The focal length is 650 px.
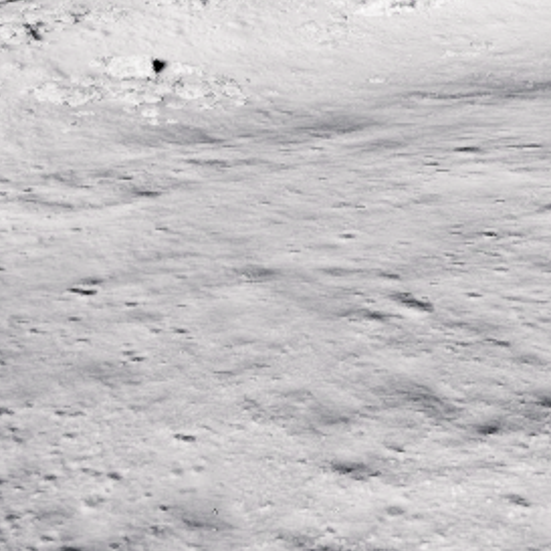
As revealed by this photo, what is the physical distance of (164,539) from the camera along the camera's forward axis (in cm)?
1019

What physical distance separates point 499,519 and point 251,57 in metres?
33.4

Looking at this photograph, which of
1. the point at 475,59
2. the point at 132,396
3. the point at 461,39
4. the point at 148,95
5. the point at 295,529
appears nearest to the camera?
the point at 295,529

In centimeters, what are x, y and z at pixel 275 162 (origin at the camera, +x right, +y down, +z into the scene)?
(3, -437, 2418)

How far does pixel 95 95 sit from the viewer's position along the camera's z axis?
32.5m

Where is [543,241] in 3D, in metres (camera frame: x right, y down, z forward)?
(6.75, -0.90, 15.84)

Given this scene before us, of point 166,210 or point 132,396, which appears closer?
point 132,396

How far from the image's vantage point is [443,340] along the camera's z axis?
13.2 metres

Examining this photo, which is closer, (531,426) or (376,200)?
(531,426)

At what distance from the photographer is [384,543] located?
966 centimetres

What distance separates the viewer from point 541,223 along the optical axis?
1662cm

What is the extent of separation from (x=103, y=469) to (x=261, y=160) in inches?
600

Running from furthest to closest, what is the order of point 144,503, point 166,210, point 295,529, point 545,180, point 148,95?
point 148,95 > point 166,210 > point 545,180 > point 144,503 > point 295,529

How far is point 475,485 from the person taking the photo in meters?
10.2

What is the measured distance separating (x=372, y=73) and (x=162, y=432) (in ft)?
95.2

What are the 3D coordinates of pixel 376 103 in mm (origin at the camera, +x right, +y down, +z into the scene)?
(5027, -8576, 30832)

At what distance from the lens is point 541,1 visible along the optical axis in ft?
142

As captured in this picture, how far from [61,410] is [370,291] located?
6626mm

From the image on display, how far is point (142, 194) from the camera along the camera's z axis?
22.8 metres

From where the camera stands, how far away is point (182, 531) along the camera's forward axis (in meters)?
10.3

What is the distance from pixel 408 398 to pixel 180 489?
13.2 ft

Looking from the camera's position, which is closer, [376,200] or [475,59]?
[376,200]

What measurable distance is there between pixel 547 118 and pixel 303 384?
17.6m
